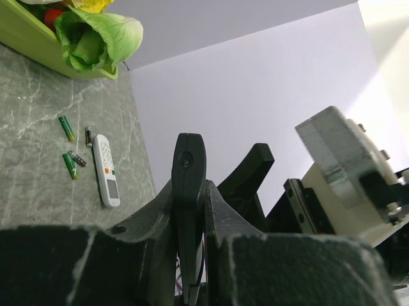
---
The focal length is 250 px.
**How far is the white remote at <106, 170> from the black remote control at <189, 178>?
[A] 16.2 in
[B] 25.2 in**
A

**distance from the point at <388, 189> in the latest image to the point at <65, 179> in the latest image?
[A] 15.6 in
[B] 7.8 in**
A

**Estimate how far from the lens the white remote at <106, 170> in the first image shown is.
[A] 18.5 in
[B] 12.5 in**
A

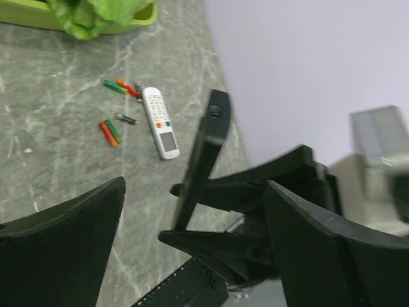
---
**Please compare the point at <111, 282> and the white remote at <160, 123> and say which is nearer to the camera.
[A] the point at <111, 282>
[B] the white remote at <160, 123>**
A

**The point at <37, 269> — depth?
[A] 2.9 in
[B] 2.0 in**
A

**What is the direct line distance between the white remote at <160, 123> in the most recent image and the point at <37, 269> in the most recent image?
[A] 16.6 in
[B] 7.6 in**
A

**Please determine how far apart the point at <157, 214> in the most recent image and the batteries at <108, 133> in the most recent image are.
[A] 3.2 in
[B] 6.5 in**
B

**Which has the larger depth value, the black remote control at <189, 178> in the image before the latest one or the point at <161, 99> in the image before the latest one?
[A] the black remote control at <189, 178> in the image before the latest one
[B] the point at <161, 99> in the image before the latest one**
B

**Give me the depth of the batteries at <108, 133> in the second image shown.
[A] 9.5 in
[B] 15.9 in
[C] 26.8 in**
B

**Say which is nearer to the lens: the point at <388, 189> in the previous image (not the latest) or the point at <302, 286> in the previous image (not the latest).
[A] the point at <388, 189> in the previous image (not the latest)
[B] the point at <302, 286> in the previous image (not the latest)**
B

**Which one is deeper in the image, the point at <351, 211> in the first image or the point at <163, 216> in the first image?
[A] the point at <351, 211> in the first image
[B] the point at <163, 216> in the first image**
A

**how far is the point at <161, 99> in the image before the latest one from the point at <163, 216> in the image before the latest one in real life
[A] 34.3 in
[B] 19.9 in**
A

